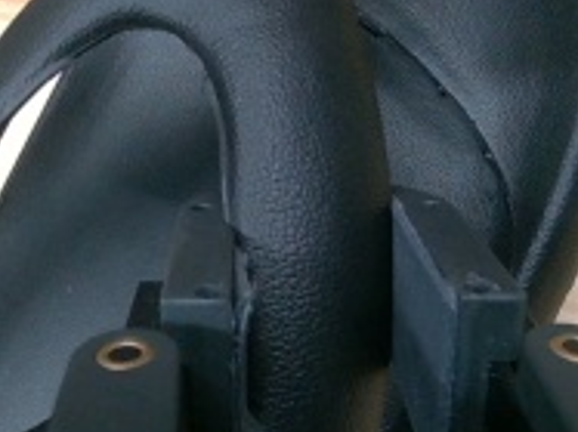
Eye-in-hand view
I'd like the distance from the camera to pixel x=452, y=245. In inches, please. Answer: about 3.2 in
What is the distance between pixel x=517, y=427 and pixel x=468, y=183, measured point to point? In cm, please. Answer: about 5.5 cm
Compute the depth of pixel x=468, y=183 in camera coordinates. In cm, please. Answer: about 11.8 cm
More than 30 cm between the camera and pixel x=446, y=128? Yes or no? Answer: no
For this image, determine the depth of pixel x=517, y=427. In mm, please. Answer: about 71 mm
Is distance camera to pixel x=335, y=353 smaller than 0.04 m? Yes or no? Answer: no
